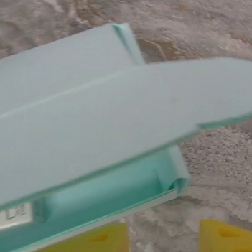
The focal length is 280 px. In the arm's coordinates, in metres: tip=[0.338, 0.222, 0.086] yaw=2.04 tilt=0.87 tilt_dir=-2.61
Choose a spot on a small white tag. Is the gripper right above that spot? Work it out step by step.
Small white tag: pixel (5, 220)
Spot straight below the gripper: (173, 242)
Error right in the image ≈ -0.088 m
Error up in the image ≈ 0.011 m
Image right, in the arm's axes = (cos(yaw), sin(yaw)) = (cos(2.04), sin(2.04)) = (-0.452, 0.892)
Image up, in the arm's axes = (-sin(yaw), cos(yaw)) = (-0.892, -0.452)
Move = error right × image right + error up × image up = -0.088 × (-0.452, 0.892) + 0.011 × (-0.892, -0.452) = (0.030, -0.083) m
Target = tip + move = (0.338, 0.222) + (0.030, -0.083) = (0.368, 0.139) m
Length of the move = √(0.030² + (-0.083)²) = 0.088 m
Lined up (within 0.02 m)? 0.088 ≥ 0.02, so no
